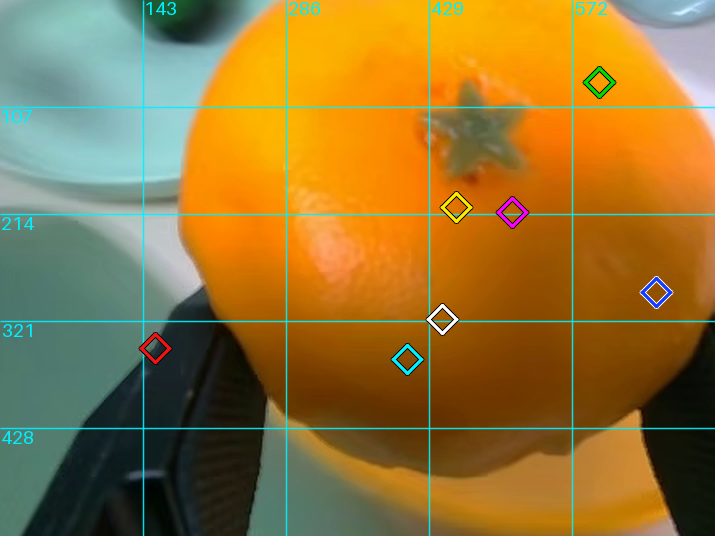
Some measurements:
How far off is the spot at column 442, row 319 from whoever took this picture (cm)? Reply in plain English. Looks like 6.1 cm.
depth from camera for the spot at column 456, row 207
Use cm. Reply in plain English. Somewhere near 6.1 cm.
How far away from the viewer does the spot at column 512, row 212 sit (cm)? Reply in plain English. I'd say 6.1 cm.
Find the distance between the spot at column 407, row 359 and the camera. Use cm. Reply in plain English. Maybe 6.2 cm.
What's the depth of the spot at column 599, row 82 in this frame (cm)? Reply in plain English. Approximately 6.5 cm.
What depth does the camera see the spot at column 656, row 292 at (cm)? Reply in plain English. That's 6.4 cm.
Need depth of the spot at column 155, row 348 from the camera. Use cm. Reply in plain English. The depth is 7.3 cm.
